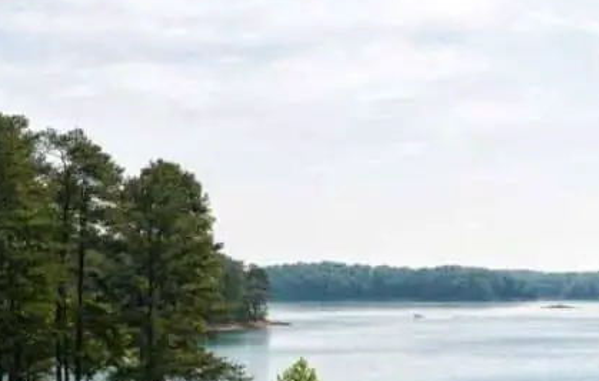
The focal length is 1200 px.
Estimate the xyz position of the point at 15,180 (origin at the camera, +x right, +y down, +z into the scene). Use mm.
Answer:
(-12263, -414, 52357)

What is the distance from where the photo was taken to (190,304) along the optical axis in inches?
2298

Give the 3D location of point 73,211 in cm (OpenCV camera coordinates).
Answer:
(-1118, 108, 6000)

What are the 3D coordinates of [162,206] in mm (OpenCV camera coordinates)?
(-6372, 747, 56183)

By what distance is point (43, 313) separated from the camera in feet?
174

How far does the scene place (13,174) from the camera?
52.2 meters

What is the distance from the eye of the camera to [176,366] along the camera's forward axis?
183ft

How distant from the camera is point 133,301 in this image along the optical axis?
58.5m

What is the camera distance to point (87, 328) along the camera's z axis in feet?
190

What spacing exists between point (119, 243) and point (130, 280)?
187cm

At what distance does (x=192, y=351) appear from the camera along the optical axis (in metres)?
57.2

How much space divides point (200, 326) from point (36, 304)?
863 centimetres

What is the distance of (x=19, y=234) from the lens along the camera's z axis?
53095 millimetres

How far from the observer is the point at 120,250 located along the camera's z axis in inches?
2262
